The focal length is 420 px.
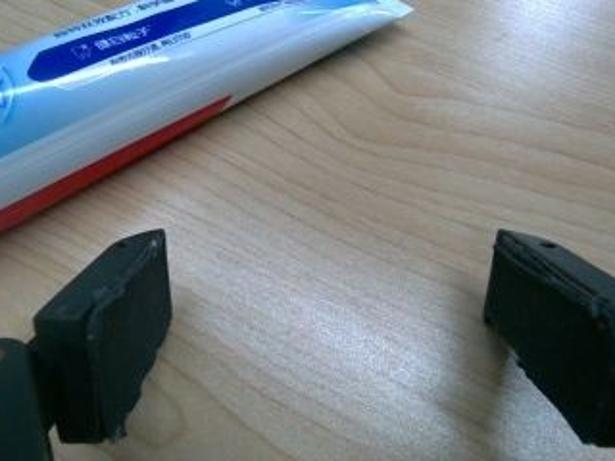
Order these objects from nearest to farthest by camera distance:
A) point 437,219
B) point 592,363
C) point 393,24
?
point 592,363, point 437,219, point 393,24

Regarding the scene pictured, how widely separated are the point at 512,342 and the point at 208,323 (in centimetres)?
6.8

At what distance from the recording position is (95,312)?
2.33 inches

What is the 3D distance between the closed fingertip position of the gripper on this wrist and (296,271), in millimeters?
9

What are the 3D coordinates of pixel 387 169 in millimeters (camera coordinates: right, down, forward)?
(24, -18, 127)

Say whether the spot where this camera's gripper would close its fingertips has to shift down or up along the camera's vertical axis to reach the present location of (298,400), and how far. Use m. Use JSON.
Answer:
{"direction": "down", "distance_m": 0.033}

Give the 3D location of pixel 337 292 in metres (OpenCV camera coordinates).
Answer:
(0.008, 0.016, 0.108)

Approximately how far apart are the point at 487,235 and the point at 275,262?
0.06 meters

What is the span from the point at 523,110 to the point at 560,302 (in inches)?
3.68

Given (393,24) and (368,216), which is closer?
(368,216)

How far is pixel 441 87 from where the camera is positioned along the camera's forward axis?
14.4 centimetres

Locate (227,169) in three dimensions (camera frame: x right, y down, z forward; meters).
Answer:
(-0.024, -0.018, 0.125)

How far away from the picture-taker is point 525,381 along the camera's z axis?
99 millimetres

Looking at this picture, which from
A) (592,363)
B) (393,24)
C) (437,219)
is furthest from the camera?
(393,24)

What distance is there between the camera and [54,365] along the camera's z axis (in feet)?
0.19

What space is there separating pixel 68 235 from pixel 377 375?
0.297 feet

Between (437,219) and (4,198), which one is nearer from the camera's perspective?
(4,198)

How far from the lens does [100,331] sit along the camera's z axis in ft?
0.19

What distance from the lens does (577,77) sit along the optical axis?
5.83 inches

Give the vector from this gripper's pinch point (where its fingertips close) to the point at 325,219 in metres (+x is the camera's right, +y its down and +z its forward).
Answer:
(0.001, -0.009, 0.005)

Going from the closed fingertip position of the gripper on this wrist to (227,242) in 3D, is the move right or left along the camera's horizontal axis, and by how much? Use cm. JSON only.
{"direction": "left", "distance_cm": 2.6}

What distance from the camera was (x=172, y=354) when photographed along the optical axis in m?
0.10

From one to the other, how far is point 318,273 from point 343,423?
0.119 feet

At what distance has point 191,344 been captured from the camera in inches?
3.96

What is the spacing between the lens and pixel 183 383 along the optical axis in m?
0.10

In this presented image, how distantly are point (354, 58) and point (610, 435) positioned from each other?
0.13m
